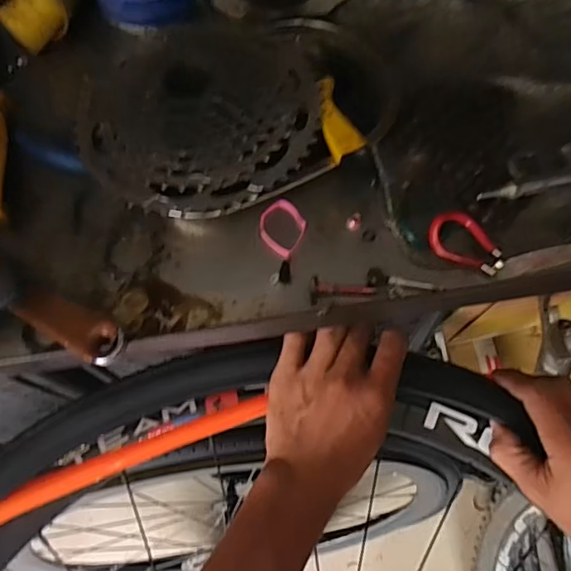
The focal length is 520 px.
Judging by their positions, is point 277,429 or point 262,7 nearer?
point 277,429

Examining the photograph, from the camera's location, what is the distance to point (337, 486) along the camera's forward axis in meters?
0.36

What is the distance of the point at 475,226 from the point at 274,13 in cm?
25.5

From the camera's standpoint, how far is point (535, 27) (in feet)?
1.42

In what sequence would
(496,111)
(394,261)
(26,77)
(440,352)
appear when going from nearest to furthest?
1. (394,261)
2. (496,111)
3. (26,77)
4. (440,352)

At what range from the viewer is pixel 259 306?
349 mm

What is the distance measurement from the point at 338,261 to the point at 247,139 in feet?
0.34

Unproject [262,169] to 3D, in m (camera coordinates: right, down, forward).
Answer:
(-0.016, -0.079, 0.354)

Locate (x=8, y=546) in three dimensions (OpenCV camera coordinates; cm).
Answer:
(-20.3, 19.1, 38.0)

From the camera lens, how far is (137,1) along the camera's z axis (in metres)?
0.41

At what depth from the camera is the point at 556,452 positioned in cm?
35.8

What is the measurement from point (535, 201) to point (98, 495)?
515 mm

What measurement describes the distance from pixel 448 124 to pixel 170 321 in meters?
0.25

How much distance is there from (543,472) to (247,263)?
26.1 cm

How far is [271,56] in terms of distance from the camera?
38.8 centimetres

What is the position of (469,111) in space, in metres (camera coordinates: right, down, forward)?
(0.141, -0.133, 0.396)

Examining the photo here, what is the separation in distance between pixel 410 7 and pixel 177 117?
0.23 m

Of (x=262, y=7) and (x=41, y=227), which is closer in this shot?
(x=41, y=227)

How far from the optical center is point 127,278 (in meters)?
0.36

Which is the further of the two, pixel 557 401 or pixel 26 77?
pixel 26 77

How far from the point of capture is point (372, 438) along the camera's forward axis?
35.8 cm

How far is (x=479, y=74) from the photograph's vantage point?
0.41 m

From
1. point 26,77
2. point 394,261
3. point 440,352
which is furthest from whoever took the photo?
point 440,352
